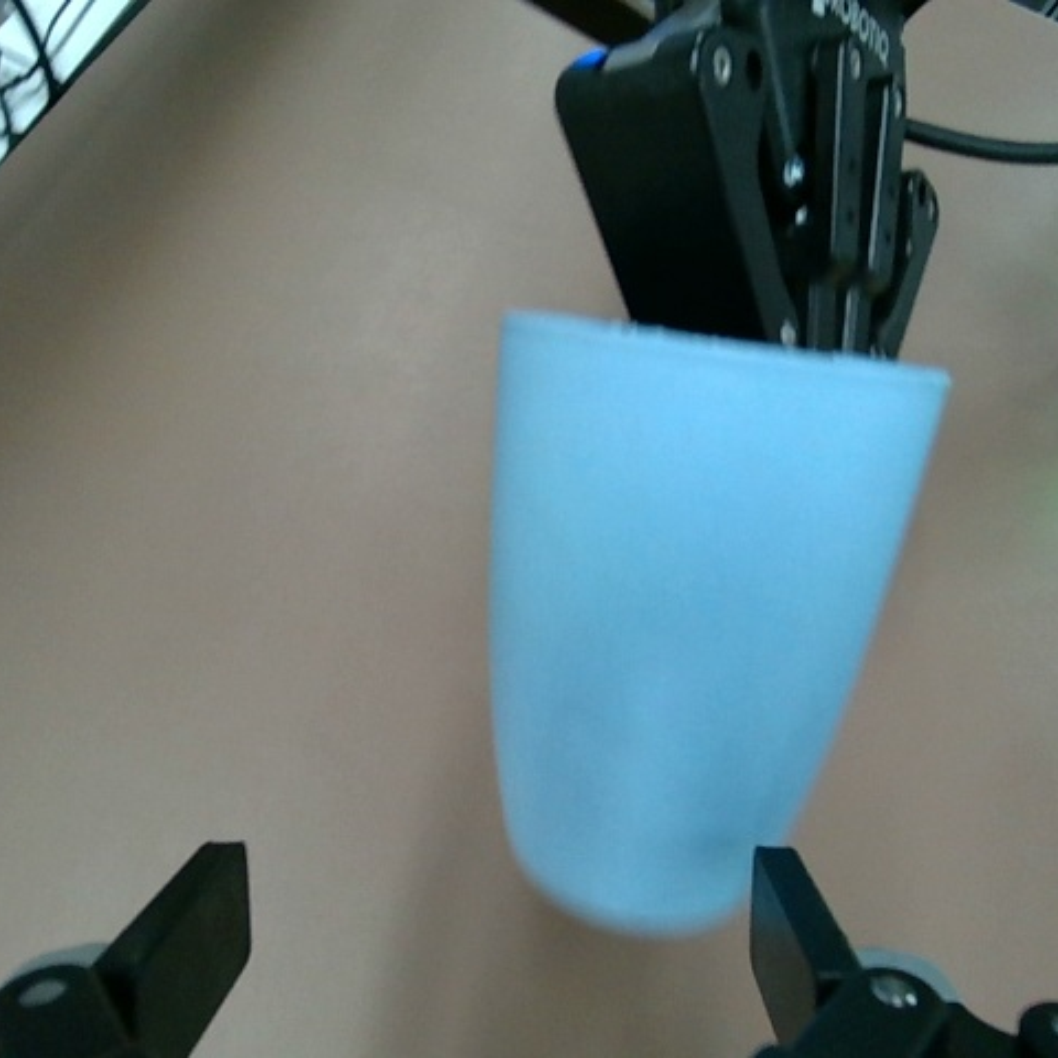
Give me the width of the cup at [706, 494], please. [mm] 78 millimeters
